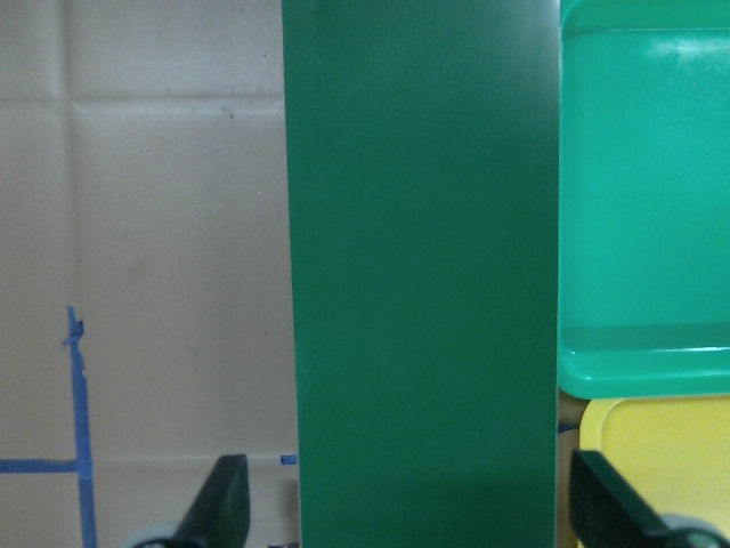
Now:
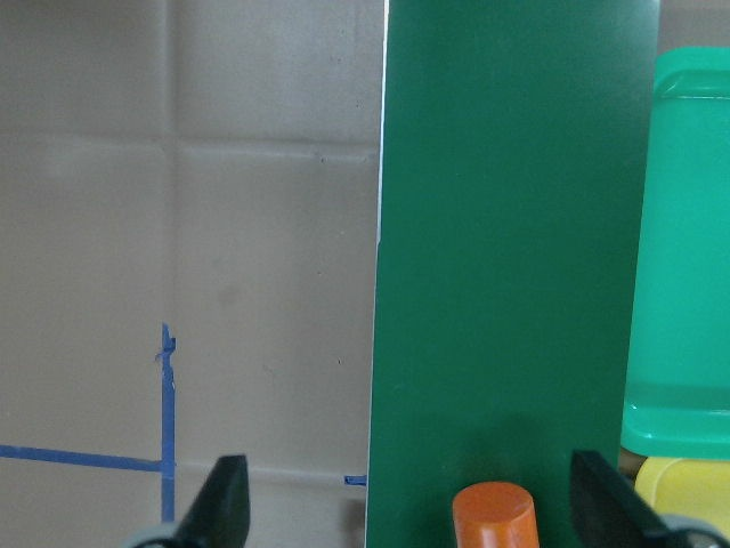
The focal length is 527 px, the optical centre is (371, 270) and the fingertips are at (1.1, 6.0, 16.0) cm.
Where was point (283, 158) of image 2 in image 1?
[189, 115]
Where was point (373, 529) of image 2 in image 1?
[308, 516]
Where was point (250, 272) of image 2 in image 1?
[161, 242]
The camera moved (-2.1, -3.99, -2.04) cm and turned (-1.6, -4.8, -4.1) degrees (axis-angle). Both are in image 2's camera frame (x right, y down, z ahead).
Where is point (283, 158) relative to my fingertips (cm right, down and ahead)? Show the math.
Match in image 1: (189, 115)
Lens distortion: small
With the camera's turn undone = (189, 115) rotated by (1.6, 4.8, 4.1) degrees = (247, 92)
Disparity in y = 92 - 158 = -66 px
Pixels from centre = 92 - 270 = -178 px
Depth = (focal length · move down - pixels from centre · move ahead) / disparity = (527 · (-3.99) - (-178) · (-2.04)) / (-66) = (-2102.73 - 363.12) / (-66) = -2465.85 / (-66) = 37.4 cm
Right of the camera = (x - centre x) · depth / focal length = (283 - 371) · 37.4 / 527 = -6.2 cm
Down from the camera = (y - centre y) · depth / focal length = (158 - 270) · 37.4 / 527 = -7.9 cm
Offset = (right, down, depth) - fingertips = (-6.2, -7.9, 37.4) - (1.1, 6.0, 16.0) = (-7.3, -13.9, 21.4) cm
Between the fingers? no
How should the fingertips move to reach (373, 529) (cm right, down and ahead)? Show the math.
Match in image 1: (308, 516)
Lens distortion: small
With the camera's turn undone = (308, 516) rotated by (1.6, 4.8, 4.1) degrees = (336, 493)
Disparity in x = 336 - 373 = -37 px
Pixels from centre = 336 - 371 = -35 px
Depth = (focal length · move right - pixels from centre · move ahead) / disparity = (527 · (-2.1) - (-35) · (-2.04)) / (-37) = (-1106.7 - 71.4) / (-37) = -1178.1 / (-37) = 31.8 cm
Right of the camera = (x - centre x) · depth / focal length = (373 - 371) · 31.8 / 527 = 0.1 cm
Down from the camera = (y - centre y) · depth / focal length = (529 - 270) · 31.8 / 527 = 15.6 cm
Offset = (right, down, depth) - fingertips = (0.1, 15.6, 31.8) - (1.1, 6.0, 16.0) = (-1.0, 9.6, 15.8) cm
Between the fingers? no
